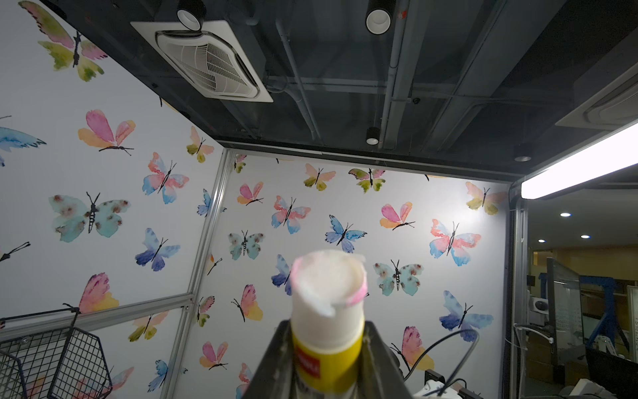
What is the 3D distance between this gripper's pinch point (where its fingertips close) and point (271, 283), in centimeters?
77.0

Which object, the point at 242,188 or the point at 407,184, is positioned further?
the point at 242,188

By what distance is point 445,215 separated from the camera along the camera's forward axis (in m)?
0.742

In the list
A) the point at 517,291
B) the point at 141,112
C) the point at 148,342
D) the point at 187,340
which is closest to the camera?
the point at 141,112

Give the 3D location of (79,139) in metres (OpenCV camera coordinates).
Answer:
(-0.524, -0.129, 0.481)

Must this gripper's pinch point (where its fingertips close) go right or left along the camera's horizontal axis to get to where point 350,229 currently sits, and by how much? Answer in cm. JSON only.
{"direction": "right", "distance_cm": 10.2}

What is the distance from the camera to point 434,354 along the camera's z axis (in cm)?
67.6

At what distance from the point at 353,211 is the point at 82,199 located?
0.719 metres

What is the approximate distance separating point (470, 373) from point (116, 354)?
1.009 m

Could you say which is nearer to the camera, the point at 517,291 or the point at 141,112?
the point at 141,112

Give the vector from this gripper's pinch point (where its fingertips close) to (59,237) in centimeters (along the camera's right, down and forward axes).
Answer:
(-55.9, 1.6, 37.9)

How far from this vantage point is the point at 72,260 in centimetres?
50.1

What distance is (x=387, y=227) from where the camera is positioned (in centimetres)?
76.6

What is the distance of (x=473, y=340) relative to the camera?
0.664m

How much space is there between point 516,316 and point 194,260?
106.2 centimetres

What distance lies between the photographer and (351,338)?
0.232 ft

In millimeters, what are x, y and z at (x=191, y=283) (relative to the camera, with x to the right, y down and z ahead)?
(-492, 281, 840)

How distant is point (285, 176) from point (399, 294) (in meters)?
0.560

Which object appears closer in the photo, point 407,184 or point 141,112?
point 141,112

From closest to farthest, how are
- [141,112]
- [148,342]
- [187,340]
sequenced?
[141,112]
[148,342]
[187,340]

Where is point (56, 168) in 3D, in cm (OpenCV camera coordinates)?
(-54.2, -6.7, 45.5)

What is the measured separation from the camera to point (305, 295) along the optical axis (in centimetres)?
6.8

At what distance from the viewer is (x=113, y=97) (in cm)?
52.7

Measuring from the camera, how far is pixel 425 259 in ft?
2.386

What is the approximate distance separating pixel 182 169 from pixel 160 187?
0.298 feet

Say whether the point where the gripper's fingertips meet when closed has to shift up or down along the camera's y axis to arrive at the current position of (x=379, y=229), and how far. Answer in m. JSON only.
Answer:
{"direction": "down", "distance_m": 0.035}

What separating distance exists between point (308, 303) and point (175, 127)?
0.813 meters
